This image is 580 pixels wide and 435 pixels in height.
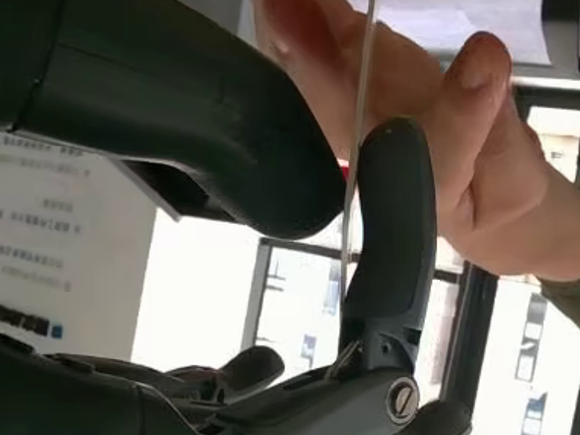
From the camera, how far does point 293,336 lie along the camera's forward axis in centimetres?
407.8

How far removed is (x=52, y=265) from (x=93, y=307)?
1.293 ft

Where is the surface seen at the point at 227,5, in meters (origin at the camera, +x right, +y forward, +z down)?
(-0.127, 1.432, -0.448)

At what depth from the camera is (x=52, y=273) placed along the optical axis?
3661 millimetres

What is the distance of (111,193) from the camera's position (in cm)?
357.9

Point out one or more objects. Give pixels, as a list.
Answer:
- thin card (367, 47)

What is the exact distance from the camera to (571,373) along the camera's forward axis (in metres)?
3.342

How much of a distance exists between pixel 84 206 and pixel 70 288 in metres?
0.446

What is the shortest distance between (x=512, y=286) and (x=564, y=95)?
1129 millimetres

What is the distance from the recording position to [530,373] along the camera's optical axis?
11.268ft

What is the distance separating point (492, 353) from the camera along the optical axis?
3.540m

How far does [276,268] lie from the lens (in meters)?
4.184

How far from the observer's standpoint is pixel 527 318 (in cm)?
348.4

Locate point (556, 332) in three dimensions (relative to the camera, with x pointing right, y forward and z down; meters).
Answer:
(1.448, 3.408, 0.624)

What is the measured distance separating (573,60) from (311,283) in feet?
10.211
